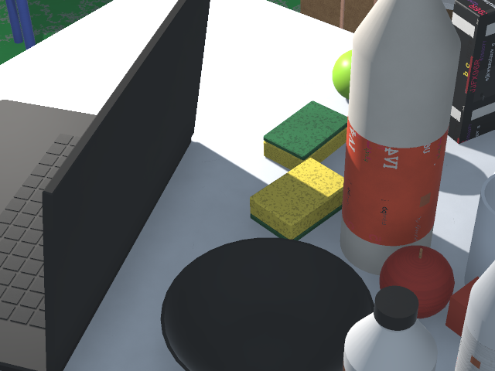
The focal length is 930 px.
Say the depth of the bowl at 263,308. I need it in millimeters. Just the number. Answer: 848
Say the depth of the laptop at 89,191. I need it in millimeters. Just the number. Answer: 719
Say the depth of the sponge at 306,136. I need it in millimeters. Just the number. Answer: 1002
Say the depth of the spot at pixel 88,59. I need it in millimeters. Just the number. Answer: 1177
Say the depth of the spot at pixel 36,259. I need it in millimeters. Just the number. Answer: 890
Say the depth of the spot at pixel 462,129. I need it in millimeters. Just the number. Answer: 1019
